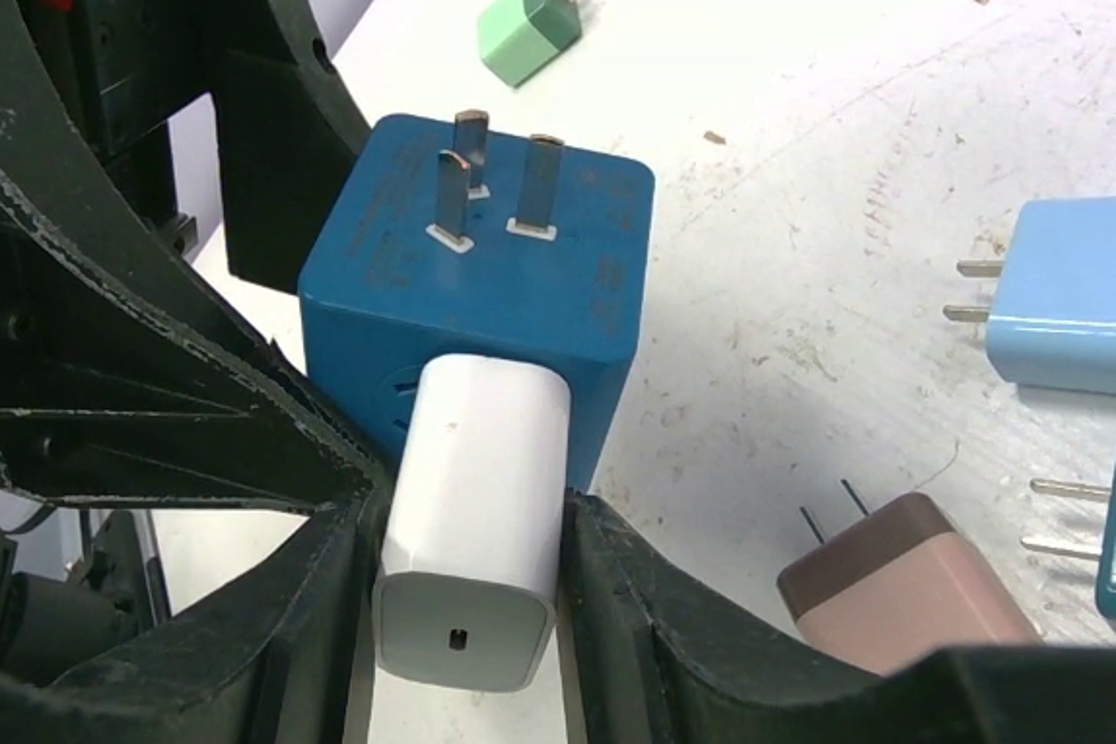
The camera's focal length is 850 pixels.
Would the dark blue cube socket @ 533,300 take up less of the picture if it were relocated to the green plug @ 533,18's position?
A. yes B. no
A.
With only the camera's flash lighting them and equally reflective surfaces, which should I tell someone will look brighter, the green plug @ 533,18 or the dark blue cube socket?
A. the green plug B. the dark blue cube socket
B.
